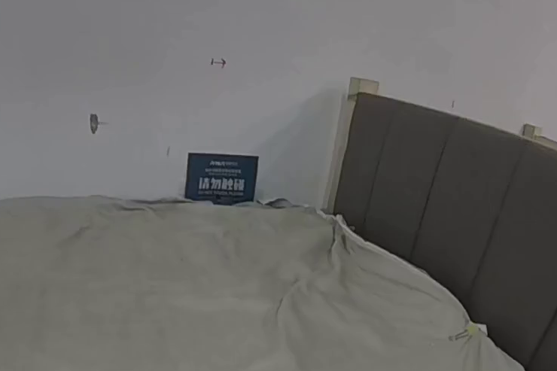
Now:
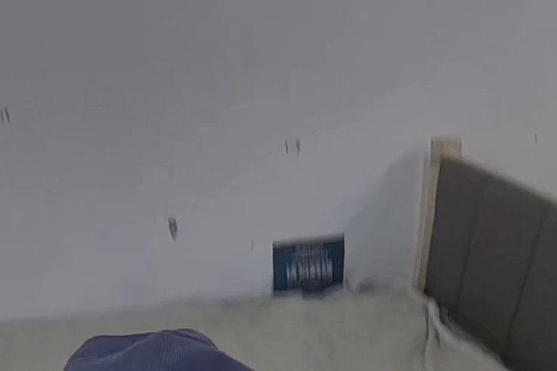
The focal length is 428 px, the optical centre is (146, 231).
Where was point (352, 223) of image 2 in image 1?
[267, 144]
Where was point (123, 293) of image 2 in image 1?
[36, 184]
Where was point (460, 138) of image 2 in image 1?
[377, 81]
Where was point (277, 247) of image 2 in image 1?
[192, 156]
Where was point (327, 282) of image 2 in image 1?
[237, 195]
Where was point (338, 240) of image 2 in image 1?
[252, 158]
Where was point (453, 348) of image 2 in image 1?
[361, 247]
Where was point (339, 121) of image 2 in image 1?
[264, 46]
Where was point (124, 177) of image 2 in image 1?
[53, 66]
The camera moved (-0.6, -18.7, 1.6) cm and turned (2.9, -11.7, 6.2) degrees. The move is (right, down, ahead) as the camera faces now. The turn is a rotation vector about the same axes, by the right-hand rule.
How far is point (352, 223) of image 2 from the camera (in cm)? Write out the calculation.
Match in image 1: (267, 144)
Lens distortion: too large to triangulate
Depth ≈ 93.0 cm
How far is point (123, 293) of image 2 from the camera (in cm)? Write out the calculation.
Match in image 1: (36, 184)
Lens distortion: small
Without the rotation = (36, 184) rotated by (-2.9, 11.7, -6.2) degrees = (123, 214)
Parallax in y = 214 − 293 = -79 px
Pixels from centre = 214 − 231 = -17 px
Depth = (focal length × move down − pixels from centre × move ahead) ÷ parallax = (428 × (-18.7) − (-17) × 1.6) ÷ (-79) = (-8003.6 − (-27.2)) ÷ (-79) = -7976.4 ÷ (-79) = 101.0 cm
